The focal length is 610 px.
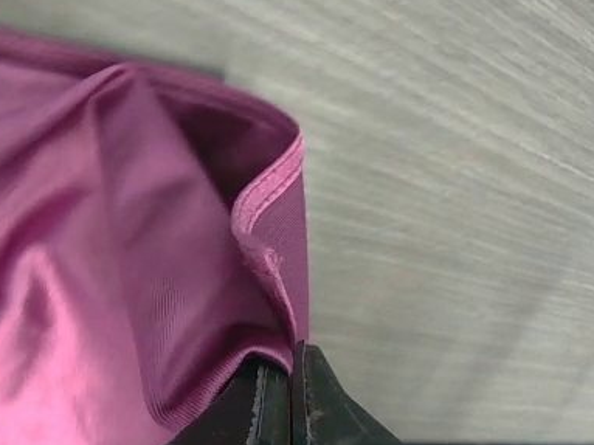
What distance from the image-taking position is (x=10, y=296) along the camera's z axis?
0.18 m

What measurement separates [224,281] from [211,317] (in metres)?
0.01

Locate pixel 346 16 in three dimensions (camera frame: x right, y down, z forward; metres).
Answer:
(0.016, -0.065, 0.200)

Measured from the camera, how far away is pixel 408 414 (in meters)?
0.31

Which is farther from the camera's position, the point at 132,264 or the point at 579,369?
the point at 579,369

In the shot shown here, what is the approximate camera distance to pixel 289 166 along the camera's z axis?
7.63 inches

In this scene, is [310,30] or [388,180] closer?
[310,30]

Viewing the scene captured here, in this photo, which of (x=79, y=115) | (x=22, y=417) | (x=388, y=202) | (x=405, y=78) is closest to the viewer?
(x=79, y=115)

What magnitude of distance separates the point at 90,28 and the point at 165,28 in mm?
20

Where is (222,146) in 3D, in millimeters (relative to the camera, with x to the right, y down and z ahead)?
(-23, -24, 196)

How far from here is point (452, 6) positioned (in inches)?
8.56

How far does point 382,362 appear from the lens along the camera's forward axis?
0.28 meters

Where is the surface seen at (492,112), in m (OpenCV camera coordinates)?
(0.078, -0.043, 0.246)

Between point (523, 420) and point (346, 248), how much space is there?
20.7 centimetres

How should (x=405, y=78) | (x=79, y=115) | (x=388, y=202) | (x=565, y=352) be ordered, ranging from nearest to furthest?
(x=79, y=115), (x=405, y=78), (x=388, y=202), (x=565, y=352)

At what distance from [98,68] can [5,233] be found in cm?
5.4

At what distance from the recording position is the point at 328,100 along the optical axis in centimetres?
21.0

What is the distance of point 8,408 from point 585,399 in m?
0.35

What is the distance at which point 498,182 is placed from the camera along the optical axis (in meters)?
0.27

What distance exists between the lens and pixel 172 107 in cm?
18.6

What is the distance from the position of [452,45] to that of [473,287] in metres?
0.12

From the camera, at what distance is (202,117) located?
0.622 ft

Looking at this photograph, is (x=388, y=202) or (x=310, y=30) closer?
(x=310, y=30)
